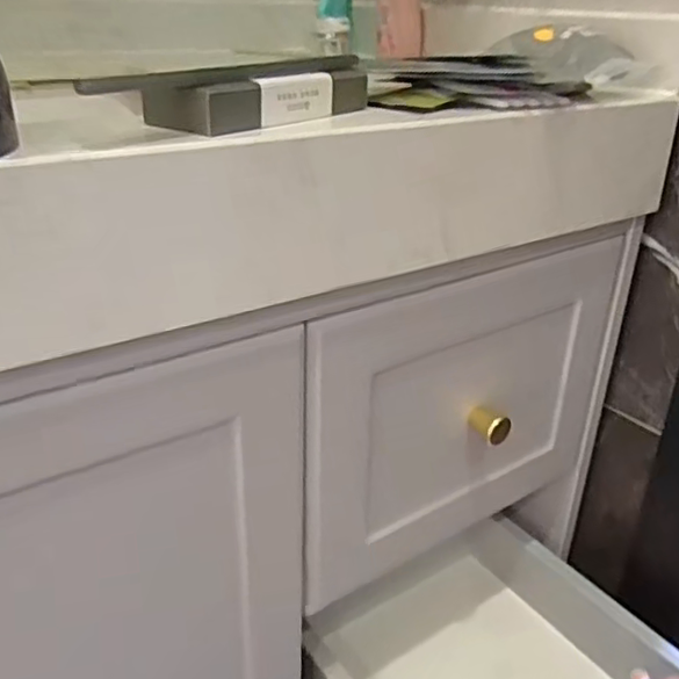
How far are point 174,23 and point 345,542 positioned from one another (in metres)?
0.587

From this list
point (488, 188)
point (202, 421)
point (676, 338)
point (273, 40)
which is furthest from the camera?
point (273, 40)

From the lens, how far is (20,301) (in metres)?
0.285

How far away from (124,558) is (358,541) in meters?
0.164

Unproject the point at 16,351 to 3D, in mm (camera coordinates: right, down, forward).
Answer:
(-134, 5, 289)

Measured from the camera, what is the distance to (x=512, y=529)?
0.707 metres

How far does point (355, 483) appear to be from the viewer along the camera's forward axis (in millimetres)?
471

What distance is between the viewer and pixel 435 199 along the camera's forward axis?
404 millimetres

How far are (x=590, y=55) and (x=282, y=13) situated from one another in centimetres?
45.7

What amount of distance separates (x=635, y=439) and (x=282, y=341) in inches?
15.65

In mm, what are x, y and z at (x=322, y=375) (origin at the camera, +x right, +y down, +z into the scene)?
(-10, 21, 412)

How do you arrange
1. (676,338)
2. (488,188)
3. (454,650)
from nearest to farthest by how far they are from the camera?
(488,188)
(676,338)
(454,650)

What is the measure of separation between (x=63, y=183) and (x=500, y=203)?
26.2cm

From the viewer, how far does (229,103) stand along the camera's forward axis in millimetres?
329

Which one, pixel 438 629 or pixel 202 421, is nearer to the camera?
pixel 202 421

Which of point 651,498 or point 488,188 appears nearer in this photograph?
point 488,188

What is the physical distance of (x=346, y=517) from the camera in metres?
0.477

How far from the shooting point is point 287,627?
49.0 centimetres

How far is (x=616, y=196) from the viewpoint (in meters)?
0.505

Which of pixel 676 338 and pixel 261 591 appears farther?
pixel 676 338

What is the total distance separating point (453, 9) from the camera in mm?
683

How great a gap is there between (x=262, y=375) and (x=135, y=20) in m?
0.522

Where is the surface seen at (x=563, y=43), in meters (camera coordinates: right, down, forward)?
(0.154, -0.203, 0.475)
